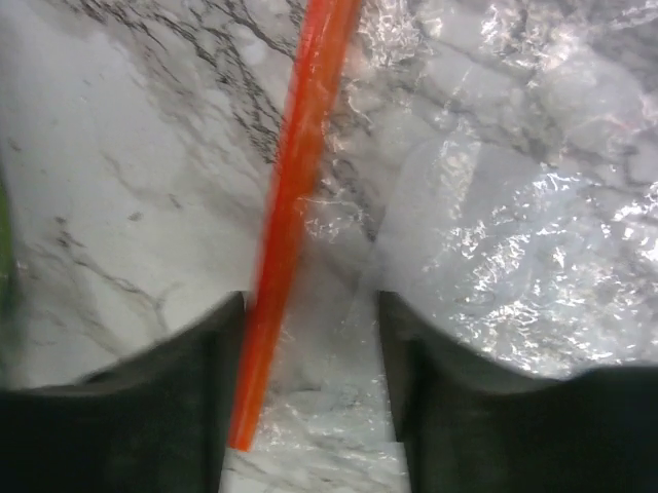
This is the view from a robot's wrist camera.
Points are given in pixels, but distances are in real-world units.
pixel (608, 66) to pixel (319, 314) dist: 12.5 cm
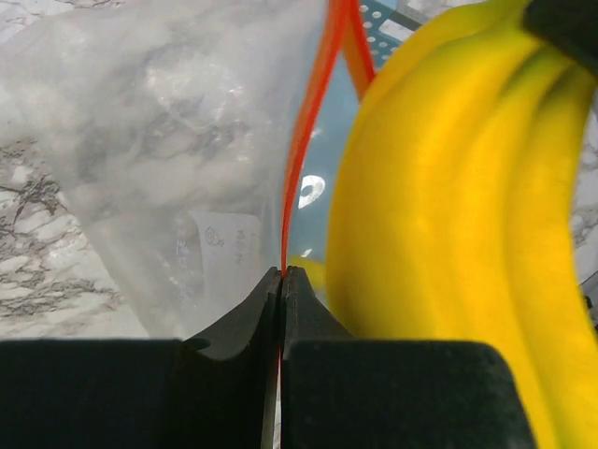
pixel (249, 305) to pixel (124, 197) dist: 26.7 cm
